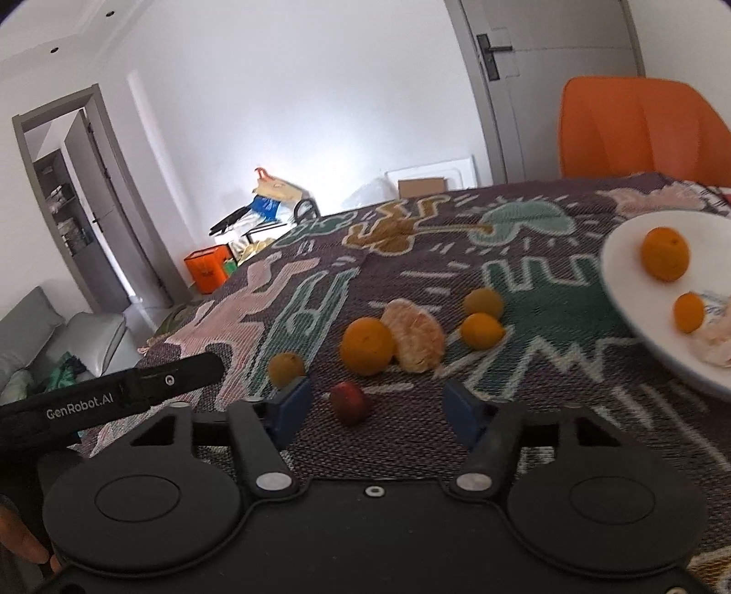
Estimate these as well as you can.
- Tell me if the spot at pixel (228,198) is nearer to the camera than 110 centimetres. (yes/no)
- no
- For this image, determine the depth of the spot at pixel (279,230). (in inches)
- 73.1 inches
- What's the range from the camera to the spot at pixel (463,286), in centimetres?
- 27.3 centimetres
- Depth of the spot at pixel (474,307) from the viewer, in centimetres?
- 22.7 centimetres
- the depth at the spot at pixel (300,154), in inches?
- 70.5 inches
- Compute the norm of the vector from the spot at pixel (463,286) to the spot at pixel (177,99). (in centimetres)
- 244.5 centimetres
